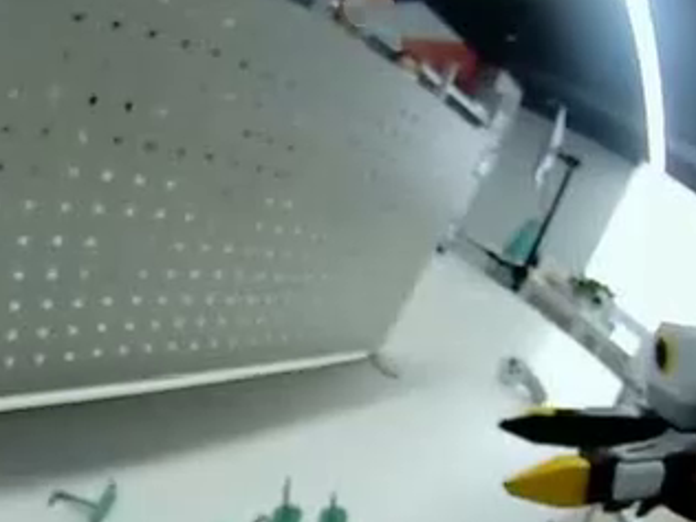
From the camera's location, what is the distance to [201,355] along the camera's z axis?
44.4 cm

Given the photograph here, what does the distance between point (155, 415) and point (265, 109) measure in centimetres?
28.6

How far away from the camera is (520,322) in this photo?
1554 millimetres

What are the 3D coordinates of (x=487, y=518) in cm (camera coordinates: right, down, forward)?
(18.0, 28.5, 47.4)

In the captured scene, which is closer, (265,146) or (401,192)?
(265,146)

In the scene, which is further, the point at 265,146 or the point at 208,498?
the point at 265,146

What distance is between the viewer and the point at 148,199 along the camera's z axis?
1.050ft

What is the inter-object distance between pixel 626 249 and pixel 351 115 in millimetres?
5055

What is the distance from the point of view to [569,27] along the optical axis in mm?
3395

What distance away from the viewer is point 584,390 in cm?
121.9

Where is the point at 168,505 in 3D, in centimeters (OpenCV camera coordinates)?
(-13.0, 18.3, 29.8)

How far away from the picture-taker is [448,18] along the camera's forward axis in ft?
13.10

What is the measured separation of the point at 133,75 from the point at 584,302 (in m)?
4.13

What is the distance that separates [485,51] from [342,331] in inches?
180.78

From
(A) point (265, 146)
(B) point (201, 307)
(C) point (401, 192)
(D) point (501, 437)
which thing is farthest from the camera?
(D) point (501, 437)

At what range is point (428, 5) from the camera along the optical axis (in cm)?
390.0

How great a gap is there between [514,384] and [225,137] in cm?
80.3

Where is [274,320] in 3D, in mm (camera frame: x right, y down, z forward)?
(-80, 64, 501)

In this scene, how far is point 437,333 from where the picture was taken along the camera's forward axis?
985 mm

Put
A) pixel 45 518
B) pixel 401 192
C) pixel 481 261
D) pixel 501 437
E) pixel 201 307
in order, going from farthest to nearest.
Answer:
pixel 481 261 → pixel 501 437 → pixel 401 192 → pixel 201 307 → pixel 45 518

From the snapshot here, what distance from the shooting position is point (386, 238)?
0.58 m

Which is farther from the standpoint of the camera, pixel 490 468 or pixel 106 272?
pixel 490 468

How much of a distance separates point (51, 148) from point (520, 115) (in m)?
5.42
